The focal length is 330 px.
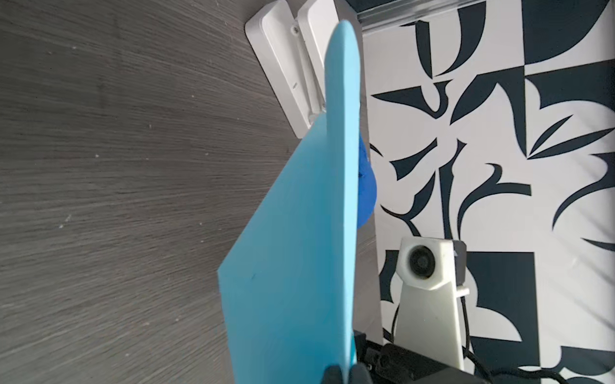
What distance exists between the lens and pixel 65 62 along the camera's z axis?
215mm

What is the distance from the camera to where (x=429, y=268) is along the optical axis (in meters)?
0.21

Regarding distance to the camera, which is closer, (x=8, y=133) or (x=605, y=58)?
(x=8, y=133)

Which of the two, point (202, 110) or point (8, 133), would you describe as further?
point (202, 110)

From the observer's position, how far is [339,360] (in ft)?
0.30

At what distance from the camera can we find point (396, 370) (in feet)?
0.65

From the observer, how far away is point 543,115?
0.56 m

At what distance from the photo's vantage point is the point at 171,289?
0.27m

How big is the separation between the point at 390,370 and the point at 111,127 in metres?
0.24

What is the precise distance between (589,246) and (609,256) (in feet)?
0.11

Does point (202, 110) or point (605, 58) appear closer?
point (202, 110)

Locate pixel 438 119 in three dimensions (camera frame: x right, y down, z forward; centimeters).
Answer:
(27.3, -14.0, 65.1)

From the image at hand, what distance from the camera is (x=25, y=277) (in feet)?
0.63

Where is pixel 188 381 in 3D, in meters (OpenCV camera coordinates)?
(-0.094, 0.143, 0.271)

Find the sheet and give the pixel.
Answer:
(302, 248)

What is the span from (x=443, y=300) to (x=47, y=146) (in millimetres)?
252

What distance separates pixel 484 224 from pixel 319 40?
1.579ft

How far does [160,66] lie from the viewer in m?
0.27
